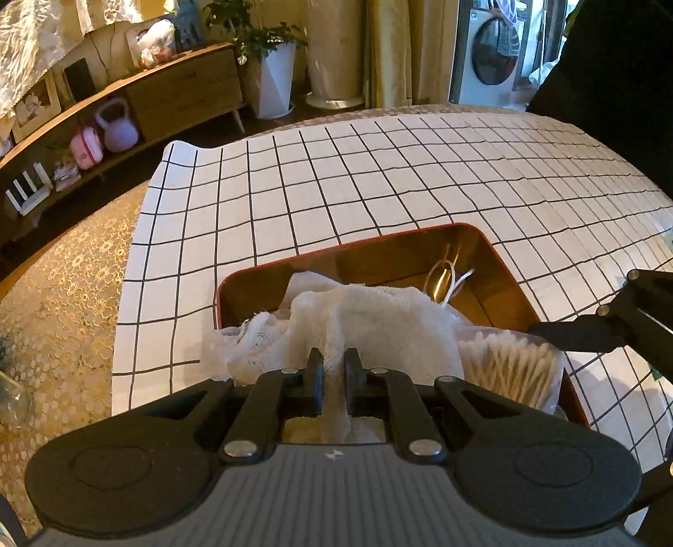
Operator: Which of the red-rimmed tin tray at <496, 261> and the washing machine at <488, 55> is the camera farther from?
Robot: washing machine
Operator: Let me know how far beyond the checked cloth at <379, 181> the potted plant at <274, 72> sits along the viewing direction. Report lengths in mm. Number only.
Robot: 926
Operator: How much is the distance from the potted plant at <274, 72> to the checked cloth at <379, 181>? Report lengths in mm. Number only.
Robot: 1334
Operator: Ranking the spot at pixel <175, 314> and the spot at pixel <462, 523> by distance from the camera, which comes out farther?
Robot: spot at pixel <175, 314>
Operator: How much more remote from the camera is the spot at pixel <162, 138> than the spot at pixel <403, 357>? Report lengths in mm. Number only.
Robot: 1087
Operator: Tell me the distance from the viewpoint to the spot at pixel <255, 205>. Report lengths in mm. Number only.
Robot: 331
